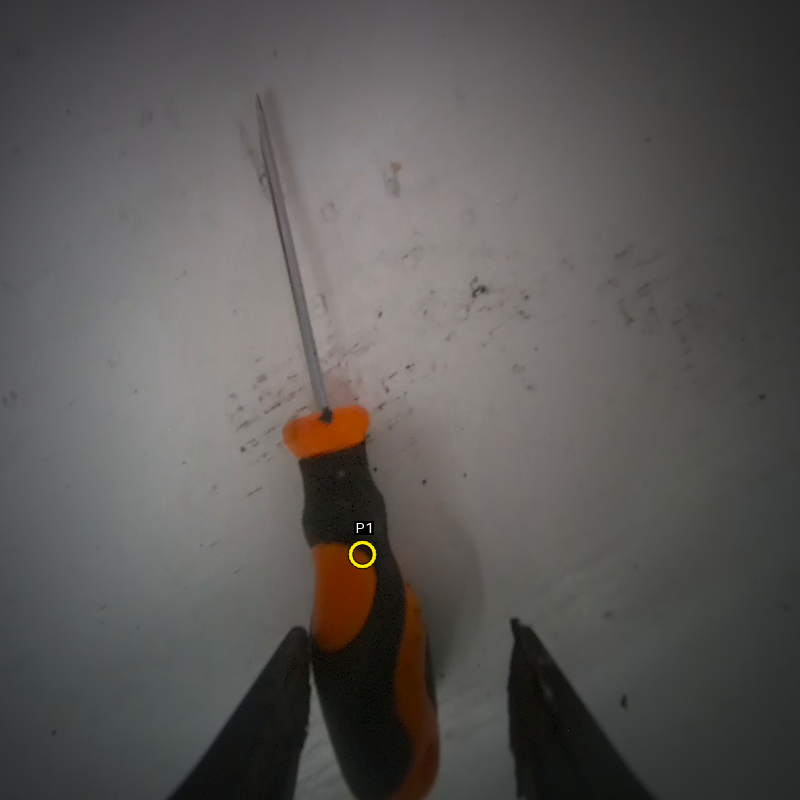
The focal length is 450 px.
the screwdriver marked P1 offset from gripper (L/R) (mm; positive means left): +9
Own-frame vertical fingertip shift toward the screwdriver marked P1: up
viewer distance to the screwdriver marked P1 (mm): 94
